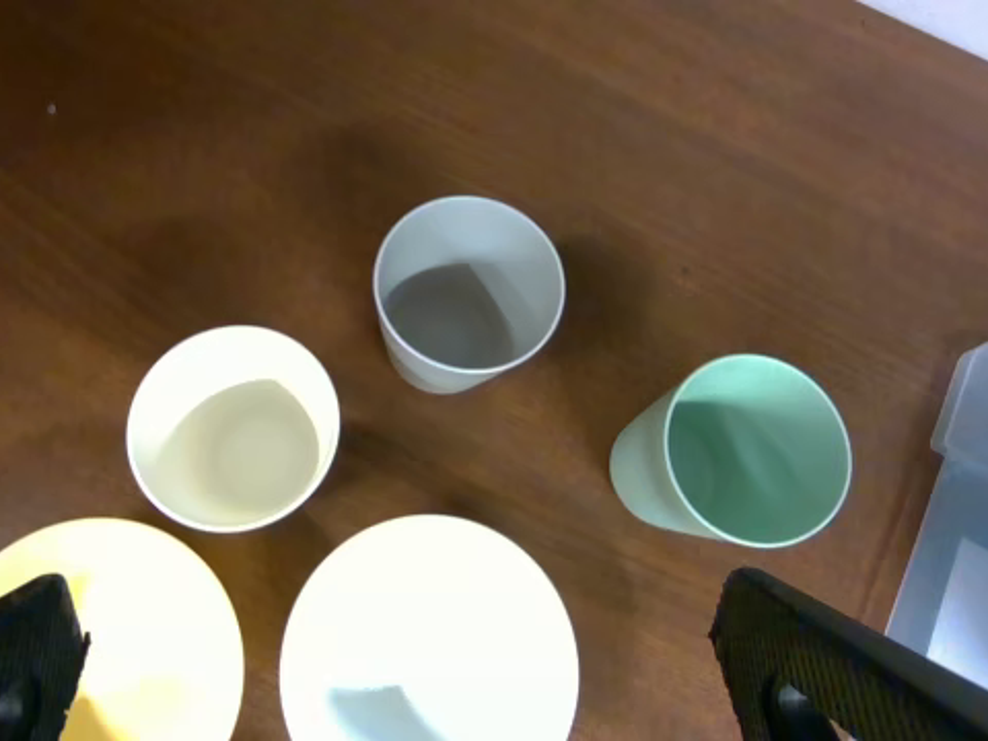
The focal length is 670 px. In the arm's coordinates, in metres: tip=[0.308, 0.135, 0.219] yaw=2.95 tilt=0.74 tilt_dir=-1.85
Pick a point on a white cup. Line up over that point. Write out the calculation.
White cup: at (470, 270)
Going straight down, the gripper lands at: (364, 580)
Offset right in the picture ~ 0.048 m
Offset up in the picture ~ 0.146 m
Picture right, in the arm's axes = (cos(yaw), sin(yaw)) = (cos(2.95), sin(2.95)) = (-0.982, 0.190)
Picture up, in the arm's axes = (-sin(yaw), cos(yaw)) = (-0.190, -0.982)
Move = offset right * picture right + offset up * picture up = 0.048 * (-0.982, 0.190) + 0.146 * (-0.190, -0.982) = (-0.075, -0.134) m
New position = tip + move = (0.308, 0.135) + (-0.075, -0.134) = (0.233, 0.001) m
Distance to move = sqrt((-0.075)**2 + (-0.134)**2) = 0.154 m
Lined up to begin with (within 0.02 m)? 0.154 >= 0.02, so no
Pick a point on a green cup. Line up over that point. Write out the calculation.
Green cup: at (729, 460)
Going straight down, the gripper lands at: (364, 580)
Offset right in the picture ~ 0.179 m
Offset up in the picture ~ 0.057 m
Picture right, in the arm's axes = (cos(yaw), sin(yaw)) = (cos(2.95), sin(2.95)) = (-0.982, 0.190)
Picture up, in the arm's axes = (-sin(yaw), cos(yaw)) = (-0.190, -0.982)
Move = offset right * picture right + offset up * picture up = 0.179 * (-0.982, 0.190) + 0.057 * (-0.190, -0.982) = (-0.187, -0.022) m
New position = tip + move = (0.308, 0.135) + (-0.187, -0.022) = (0.121, 0.113) m
Distance to move = sqrt((-0.187)**2 + (-0.022)**2) = 0.188 m
Lined up to begin with (within 0.02 m)? 0.188 >= 0.02, so no
